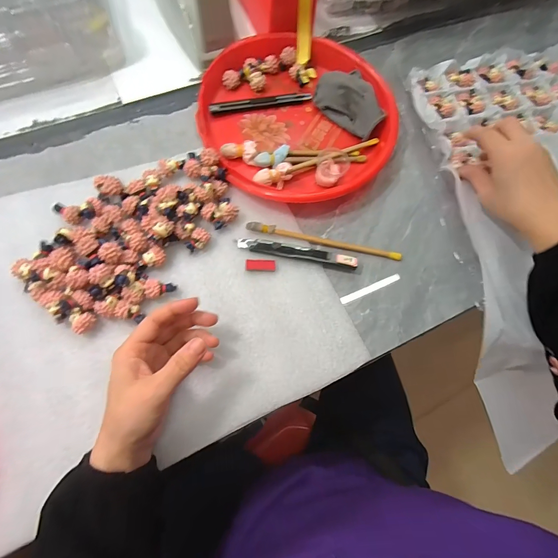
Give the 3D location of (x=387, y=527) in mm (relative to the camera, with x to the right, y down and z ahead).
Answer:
(72, 164, 216)

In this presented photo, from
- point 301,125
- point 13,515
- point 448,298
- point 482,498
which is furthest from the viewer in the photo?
point 482,498

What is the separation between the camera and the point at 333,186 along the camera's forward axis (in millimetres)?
398

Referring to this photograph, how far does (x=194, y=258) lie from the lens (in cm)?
36.6

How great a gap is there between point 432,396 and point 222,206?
3.168 ft

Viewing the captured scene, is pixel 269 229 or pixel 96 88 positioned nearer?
pixel 269 229

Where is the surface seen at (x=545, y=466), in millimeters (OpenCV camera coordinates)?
(625, 440, 768)

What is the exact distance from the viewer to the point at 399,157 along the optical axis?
442 millimetres

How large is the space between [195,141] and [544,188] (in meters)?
0.390

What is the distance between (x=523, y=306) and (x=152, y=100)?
0.518 metres

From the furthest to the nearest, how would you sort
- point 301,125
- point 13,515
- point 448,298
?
point 301,125, point 448,298, point 13,515

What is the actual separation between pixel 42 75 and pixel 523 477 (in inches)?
49.63

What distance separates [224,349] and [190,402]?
0.194 feet

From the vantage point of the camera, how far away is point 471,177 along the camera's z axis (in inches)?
14.97

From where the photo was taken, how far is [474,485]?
928mm

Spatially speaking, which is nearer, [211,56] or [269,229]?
[269,229]

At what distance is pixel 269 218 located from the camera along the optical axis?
0.384 meters

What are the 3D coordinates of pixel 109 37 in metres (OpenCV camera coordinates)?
(-0.221, -0.314, 0.426)

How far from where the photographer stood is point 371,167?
399 mm

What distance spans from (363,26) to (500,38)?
22.4 centimetres

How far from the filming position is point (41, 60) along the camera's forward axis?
1.345 ft

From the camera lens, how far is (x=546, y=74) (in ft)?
1.535

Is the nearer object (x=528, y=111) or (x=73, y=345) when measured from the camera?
(x=73, y=345)
